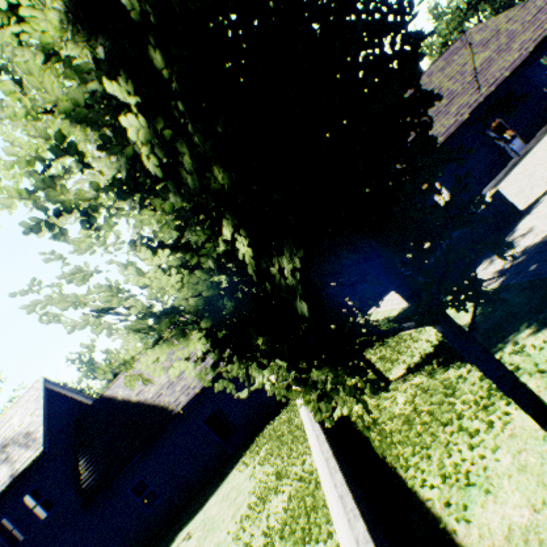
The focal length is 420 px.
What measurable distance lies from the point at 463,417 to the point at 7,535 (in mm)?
24331

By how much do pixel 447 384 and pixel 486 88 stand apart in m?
22.6

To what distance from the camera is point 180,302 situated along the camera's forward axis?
2452mm

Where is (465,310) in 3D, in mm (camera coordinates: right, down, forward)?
(1247, 244, 2698)

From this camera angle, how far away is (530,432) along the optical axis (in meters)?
4.70

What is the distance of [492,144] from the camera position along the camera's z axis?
23272 mm

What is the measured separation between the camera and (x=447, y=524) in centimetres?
459

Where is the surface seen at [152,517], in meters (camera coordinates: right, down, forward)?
(-6.06, 12.31, 20.79)

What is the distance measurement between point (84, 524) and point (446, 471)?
71.4 feet

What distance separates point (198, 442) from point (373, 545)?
62.1 feet

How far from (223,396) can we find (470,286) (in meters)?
20.4

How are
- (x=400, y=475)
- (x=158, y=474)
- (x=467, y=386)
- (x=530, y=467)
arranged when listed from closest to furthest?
1. (x=530, y=467)
2. (x=400, y=475)
3. (x=467, y=386)
4. (x=158, y=474)

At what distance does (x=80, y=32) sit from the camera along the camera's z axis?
103 inches

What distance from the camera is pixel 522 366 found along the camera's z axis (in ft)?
19.4

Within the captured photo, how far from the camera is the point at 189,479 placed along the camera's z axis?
21.0 meters

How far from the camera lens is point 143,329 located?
2.96 meters

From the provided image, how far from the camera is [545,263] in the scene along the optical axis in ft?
27.0

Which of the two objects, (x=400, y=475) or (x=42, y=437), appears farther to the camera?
(x=42, y=437)

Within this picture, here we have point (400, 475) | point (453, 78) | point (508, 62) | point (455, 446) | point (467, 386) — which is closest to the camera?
point (455, 446)

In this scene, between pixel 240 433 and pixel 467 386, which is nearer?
pixel 467 386

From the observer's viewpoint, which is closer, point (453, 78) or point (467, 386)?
point (467, 386)

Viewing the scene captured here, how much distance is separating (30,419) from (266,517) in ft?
65.8

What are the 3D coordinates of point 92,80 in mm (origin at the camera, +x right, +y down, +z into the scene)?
(-1117, -1185, 2667)
